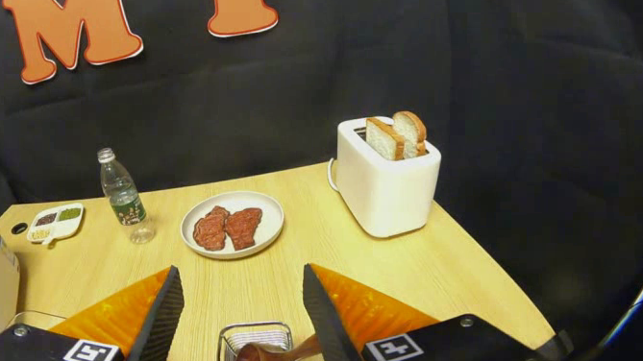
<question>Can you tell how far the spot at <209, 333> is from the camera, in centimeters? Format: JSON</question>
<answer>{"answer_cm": 37.1}</answer>
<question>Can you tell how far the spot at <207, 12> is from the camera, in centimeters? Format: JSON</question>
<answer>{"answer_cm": 51.7}</answer>
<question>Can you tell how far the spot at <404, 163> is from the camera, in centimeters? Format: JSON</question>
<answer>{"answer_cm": 46.0}</answer>
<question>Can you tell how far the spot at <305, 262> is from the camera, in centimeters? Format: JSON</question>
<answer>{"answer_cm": 50.3}</answer>
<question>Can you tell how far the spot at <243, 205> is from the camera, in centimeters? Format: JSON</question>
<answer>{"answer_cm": 63.2}</answer>
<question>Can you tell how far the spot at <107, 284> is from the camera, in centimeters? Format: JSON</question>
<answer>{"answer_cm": 43.0}</answer>
